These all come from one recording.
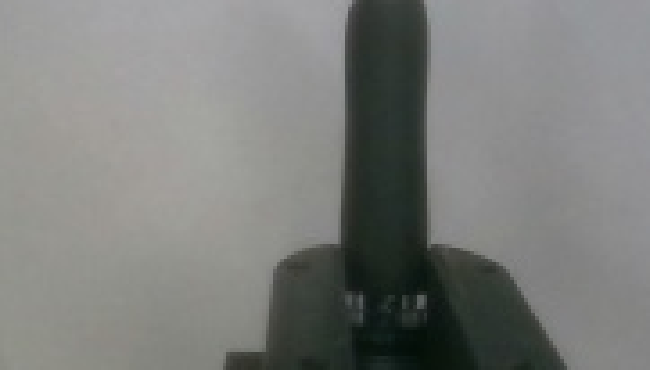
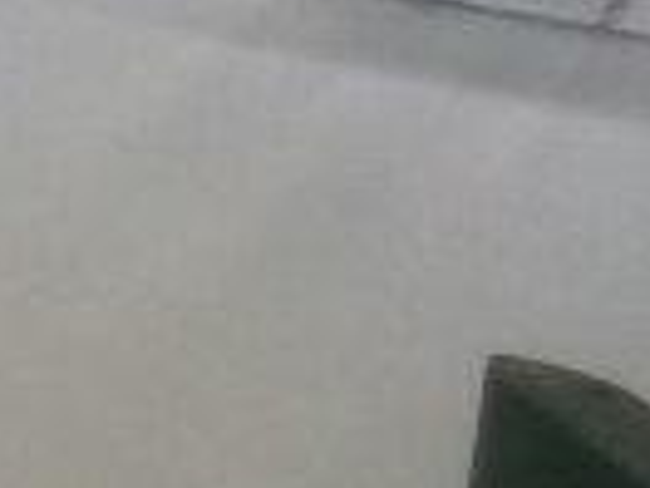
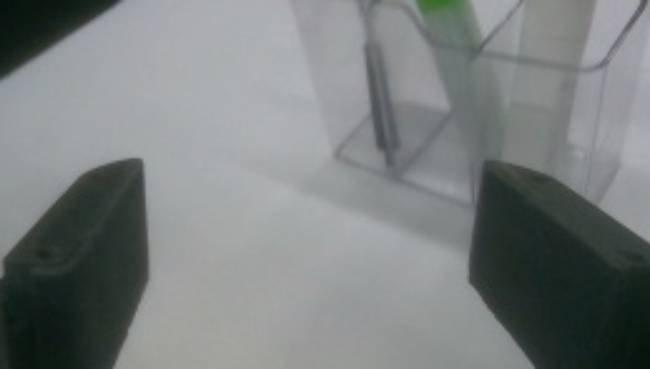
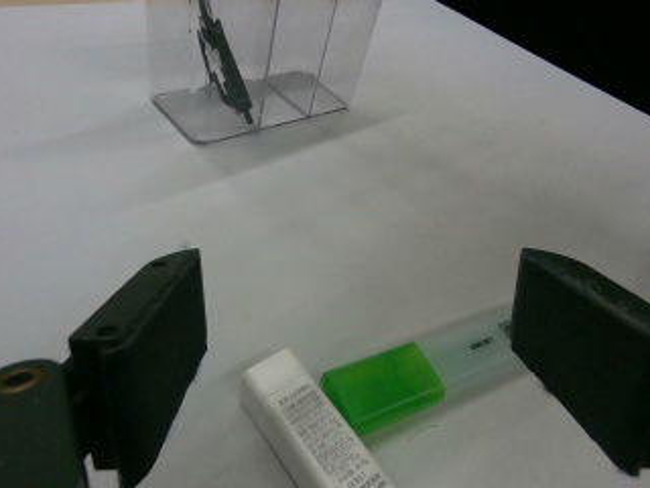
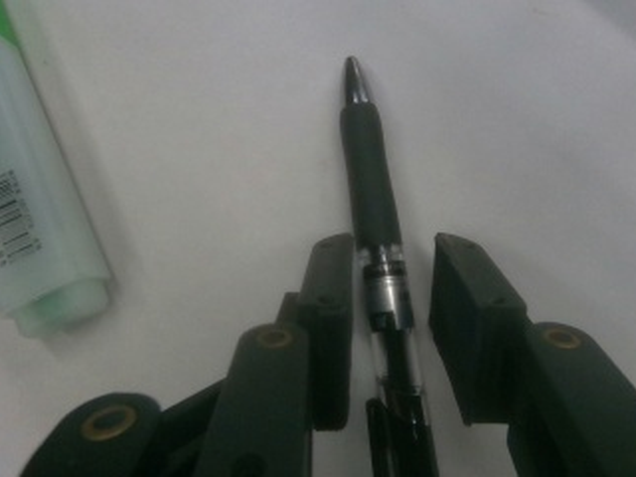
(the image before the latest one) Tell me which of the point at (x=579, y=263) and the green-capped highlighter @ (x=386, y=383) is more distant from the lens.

The green-capped highlighter @ (x=386, y=383)

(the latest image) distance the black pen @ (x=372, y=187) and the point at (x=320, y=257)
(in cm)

3.2 centimetres

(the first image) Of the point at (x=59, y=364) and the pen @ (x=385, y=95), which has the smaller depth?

The pen @ (x=385, y=95)

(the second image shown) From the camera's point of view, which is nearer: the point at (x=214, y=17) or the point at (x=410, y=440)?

The point at (x=410, y=440)

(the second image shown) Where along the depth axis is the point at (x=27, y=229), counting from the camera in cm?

24.7 centimetres

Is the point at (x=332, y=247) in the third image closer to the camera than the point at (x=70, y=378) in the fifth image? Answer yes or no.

No

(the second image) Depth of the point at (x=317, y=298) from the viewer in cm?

22.1 centimetres

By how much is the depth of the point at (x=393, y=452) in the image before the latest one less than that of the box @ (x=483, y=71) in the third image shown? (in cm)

5.0 centimetres

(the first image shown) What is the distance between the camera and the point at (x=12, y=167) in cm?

15.6 centimetres

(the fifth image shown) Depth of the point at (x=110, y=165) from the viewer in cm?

13.1 centimetres

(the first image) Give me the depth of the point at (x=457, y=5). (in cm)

15.6 centimetres

